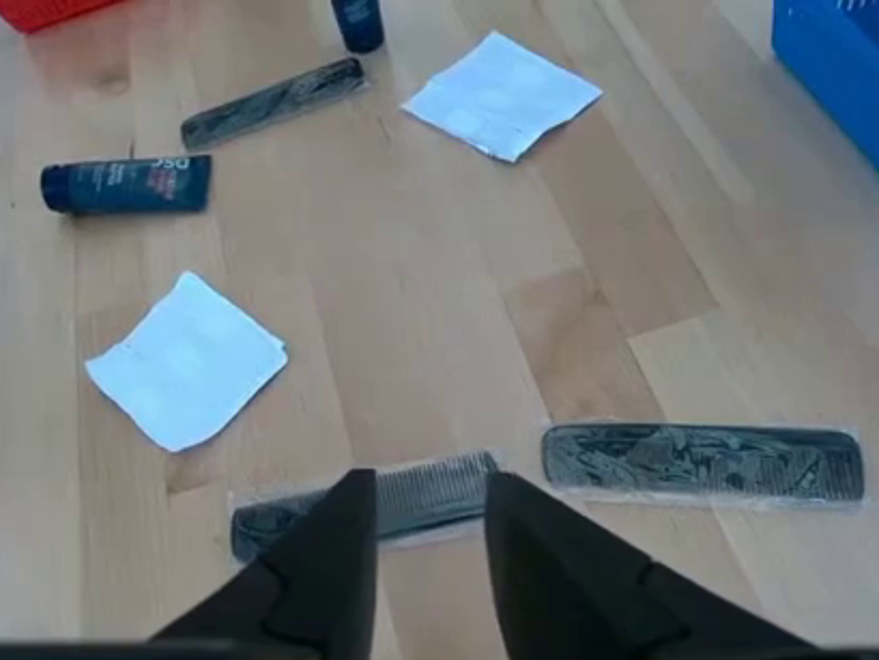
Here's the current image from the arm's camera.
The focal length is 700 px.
Can you estimate how wide the white square sachet at (x=196, y=357) actually is in centimeters? Number only. 8.2
